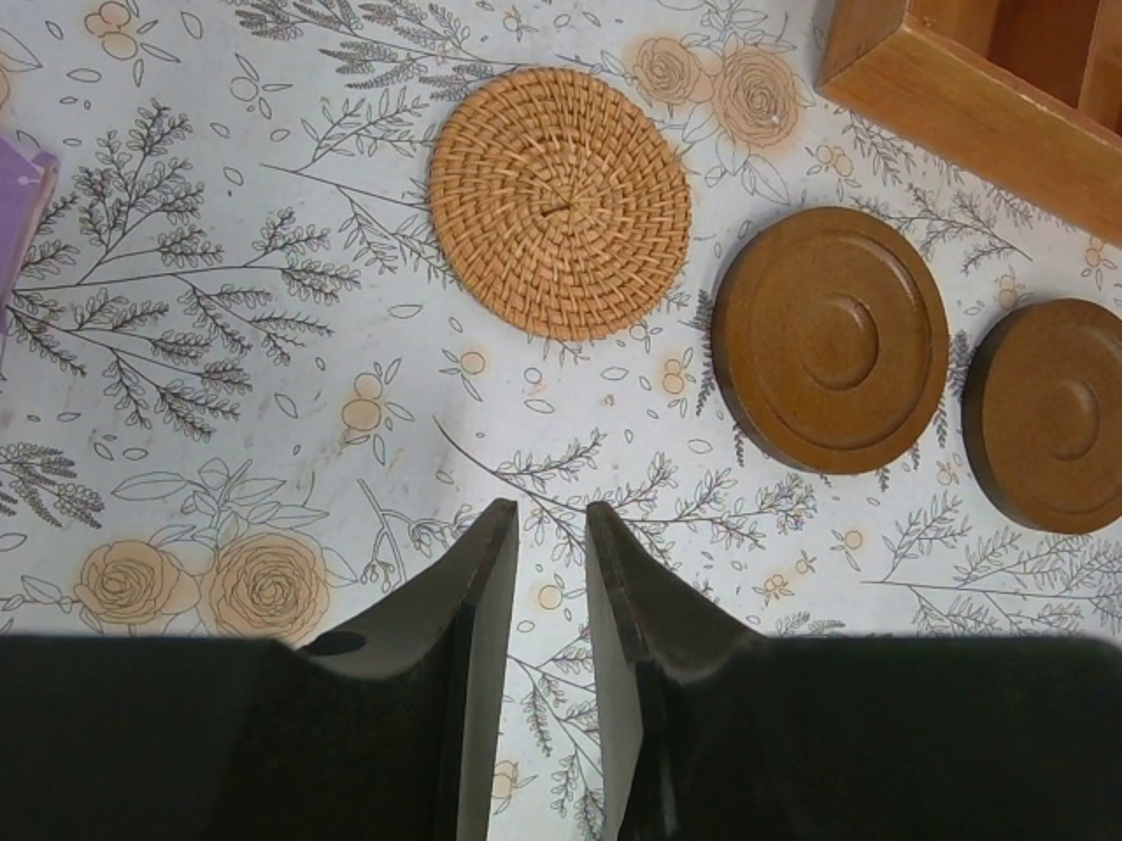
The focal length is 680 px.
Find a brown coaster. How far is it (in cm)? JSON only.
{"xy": [831, 340], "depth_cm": 27.9}
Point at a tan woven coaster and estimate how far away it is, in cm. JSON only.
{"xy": [558, 193], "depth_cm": 24.5}
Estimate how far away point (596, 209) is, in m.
0.249
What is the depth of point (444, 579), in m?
0.098
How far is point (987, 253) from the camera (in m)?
0.312
